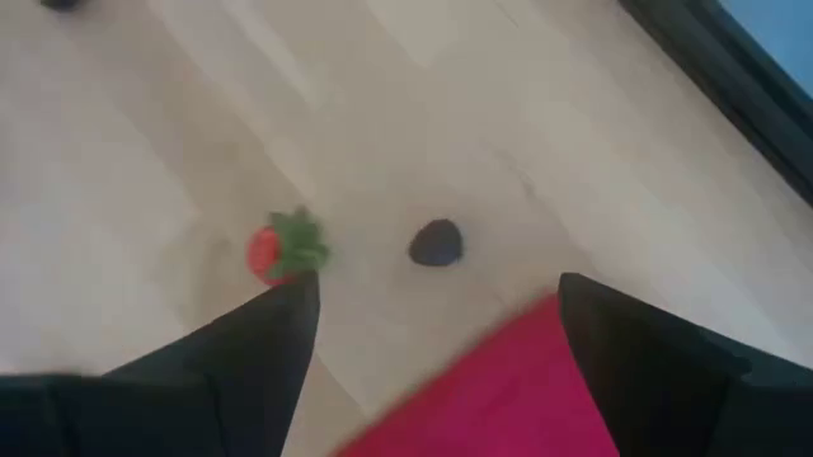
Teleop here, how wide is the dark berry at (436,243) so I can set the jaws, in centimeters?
2.5 centimeters
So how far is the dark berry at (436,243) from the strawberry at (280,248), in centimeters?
7.2 centimeters
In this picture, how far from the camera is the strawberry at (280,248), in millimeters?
187 millimeters
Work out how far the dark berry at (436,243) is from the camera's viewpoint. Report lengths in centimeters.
19.8 centimeters
